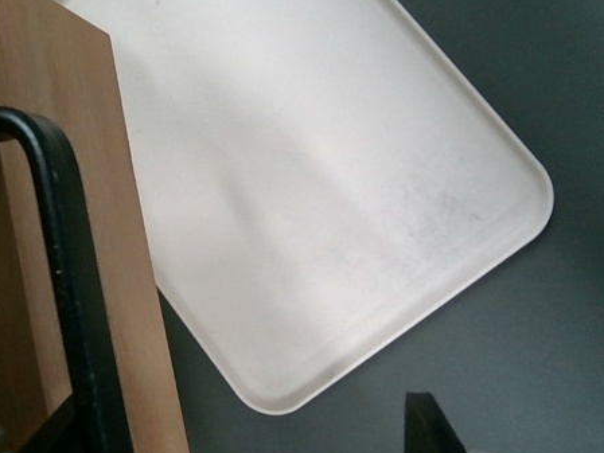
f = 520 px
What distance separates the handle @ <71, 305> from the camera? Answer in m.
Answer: Approx. 0.121 m
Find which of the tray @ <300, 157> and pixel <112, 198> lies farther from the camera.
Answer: The tray @ <300, 157>
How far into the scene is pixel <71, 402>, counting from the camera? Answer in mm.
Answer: Approx. 128 mm
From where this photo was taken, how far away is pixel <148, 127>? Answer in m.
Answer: Approx. 0.409 m
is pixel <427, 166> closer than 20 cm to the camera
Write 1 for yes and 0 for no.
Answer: 0
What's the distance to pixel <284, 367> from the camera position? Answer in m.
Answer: Approx. 0.395 m
